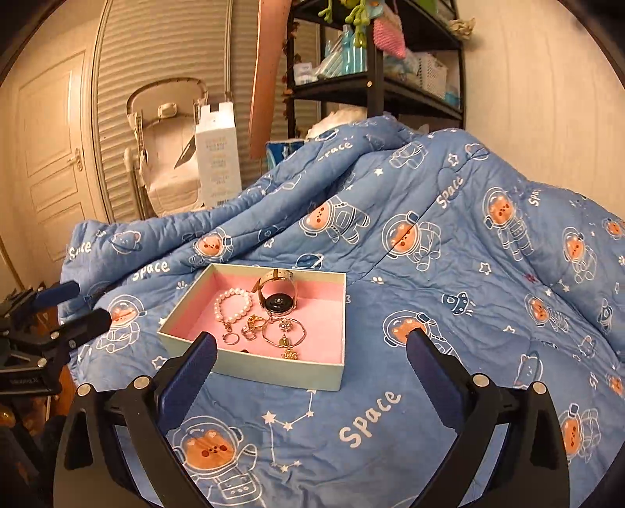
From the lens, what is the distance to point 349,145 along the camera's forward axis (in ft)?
1.404

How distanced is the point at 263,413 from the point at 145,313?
8.88 inches

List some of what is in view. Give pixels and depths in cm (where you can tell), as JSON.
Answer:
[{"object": "pearl bracelet", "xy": [231, 305]}, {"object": "tan strap", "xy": [266, 279], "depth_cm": 29.7}, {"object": "thin gold bangle", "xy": [284, 336]}]

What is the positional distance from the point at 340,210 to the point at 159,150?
125.8 cm

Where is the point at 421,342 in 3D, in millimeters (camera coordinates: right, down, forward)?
(47, 34, 91)

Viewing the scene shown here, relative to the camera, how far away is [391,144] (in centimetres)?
49.4

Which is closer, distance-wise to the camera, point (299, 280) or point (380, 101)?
point (299, 280)

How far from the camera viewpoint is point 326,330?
29.2 centimetres

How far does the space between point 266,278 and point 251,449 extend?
200 mm

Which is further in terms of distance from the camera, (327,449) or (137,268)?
(137,268)

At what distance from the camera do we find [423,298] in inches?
13.04

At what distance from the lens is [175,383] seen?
0.215 ft

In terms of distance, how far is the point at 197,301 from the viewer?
11.67 inches

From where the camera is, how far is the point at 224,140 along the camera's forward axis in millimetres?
540

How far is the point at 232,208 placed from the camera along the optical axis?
0.437 m

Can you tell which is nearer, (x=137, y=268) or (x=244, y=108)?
(x=137, y=268)

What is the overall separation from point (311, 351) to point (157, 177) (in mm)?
1256

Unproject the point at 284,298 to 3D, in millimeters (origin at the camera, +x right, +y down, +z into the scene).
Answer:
(-39, 49, 331)
